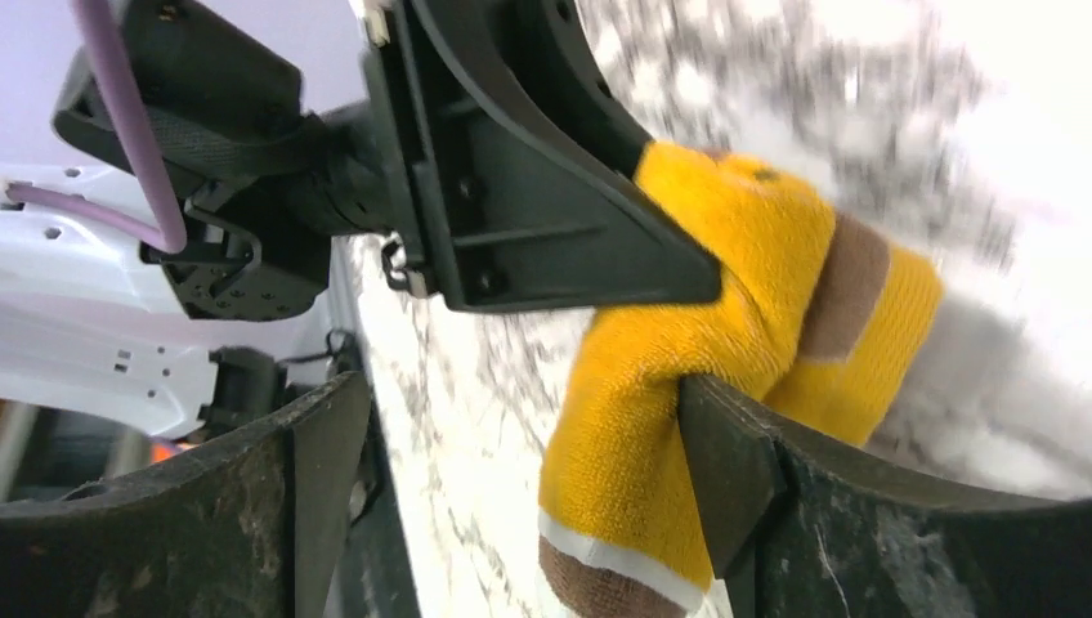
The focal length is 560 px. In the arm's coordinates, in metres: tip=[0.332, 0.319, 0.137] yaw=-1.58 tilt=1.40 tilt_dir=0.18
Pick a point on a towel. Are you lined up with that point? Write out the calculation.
Towel: at (813, 328)
Where the gripper would land, going straight down: (570, 393)
Offset right in the image ≈ 0.058 m
Offset up in the image ≈ 0.011 m
Image right, in the arm's axes = (cos(yaw), sin(yaw)) = (cos(-1.58), sin(-1.58)) = (-0.009, -1.000)
Image up, in the arm's axes = (-sin(yaw), cos(yaw)) = (1.000, -0.009)
Move = offset right × image right + offset up × image up = 0.058 × (-0.009, -1.000) + 0.011 × (1.000, -0.009) = (0.010, -0.058) m
Goal = tip + move = (0.332, 0.319) + (0.010, -0.058) = (0.342, 0.261) m
Length of the move = √(0.010² + (-0.058)²) = 0.059 m
Lined up (within 0.02 m)? 0.059 ≥ 0.02, so no
